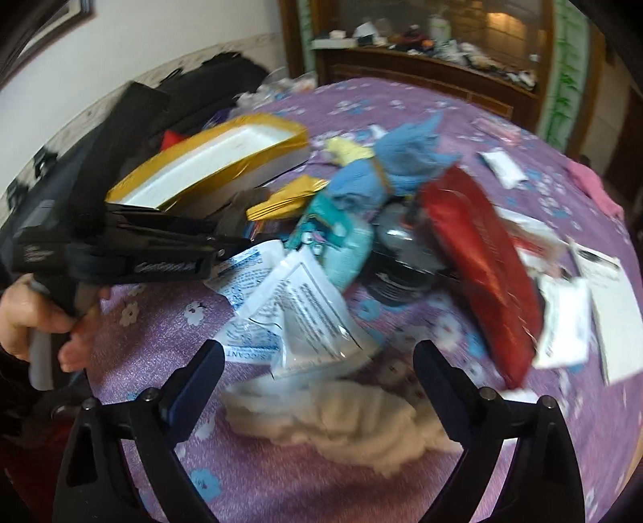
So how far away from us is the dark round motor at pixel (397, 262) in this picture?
13.2cm

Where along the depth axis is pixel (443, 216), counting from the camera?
10.9cm

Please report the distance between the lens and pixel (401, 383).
13.7cm

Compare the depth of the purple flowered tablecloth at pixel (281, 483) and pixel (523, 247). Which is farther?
pixel (523, 247)

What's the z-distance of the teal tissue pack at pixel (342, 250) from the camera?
13.9cm

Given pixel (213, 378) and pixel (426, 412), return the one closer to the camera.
pixel (213, 378)

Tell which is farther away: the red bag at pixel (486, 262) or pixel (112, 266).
the red bag at pixel (486, 262)

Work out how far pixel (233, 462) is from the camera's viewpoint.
11.4cm

